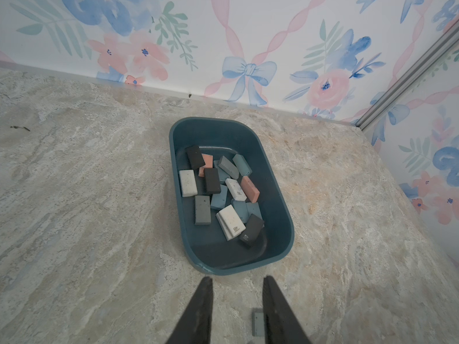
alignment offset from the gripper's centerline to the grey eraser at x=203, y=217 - 6 cm to the left, 11 cm down
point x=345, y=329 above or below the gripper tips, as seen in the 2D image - below
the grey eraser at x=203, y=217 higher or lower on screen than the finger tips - higher
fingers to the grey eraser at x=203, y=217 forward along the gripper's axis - 18 cm
